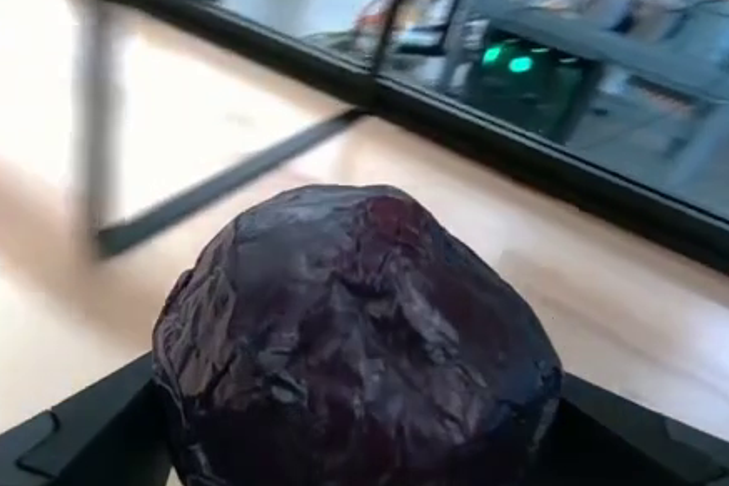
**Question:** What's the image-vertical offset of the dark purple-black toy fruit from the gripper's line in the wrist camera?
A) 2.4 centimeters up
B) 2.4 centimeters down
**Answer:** A

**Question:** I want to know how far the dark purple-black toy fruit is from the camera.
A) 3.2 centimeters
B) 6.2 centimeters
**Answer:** B

